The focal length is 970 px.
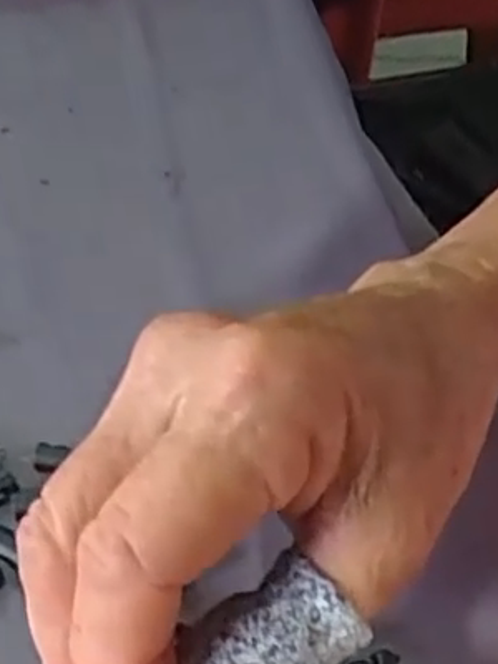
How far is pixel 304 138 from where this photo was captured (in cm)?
39.6

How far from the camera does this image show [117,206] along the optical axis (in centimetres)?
37.3

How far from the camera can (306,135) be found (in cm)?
39.9

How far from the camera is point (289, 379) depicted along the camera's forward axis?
0.168 meters

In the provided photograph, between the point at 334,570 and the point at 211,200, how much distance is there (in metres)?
0.216

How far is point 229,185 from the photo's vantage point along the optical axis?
14.90 inches

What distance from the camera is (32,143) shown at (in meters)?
0.385

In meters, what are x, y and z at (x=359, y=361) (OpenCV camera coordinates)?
(0.021, 0.006, 0.182)

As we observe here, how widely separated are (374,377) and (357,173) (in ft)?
0.725

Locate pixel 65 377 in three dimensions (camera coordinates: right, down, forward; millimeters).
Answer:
(-59, 15, 313)

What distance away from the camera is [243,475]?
166 millimetres

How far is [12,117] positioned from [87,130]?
3.0cm

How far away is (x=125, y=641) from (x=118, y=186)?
0.242 meters

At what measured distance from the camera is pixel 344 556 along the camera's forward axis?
0.185m

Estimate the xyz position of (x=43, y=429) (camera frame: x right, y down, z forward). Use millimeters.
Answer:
(-64, 30, 300)

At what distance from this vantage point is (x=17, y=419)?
0.302m
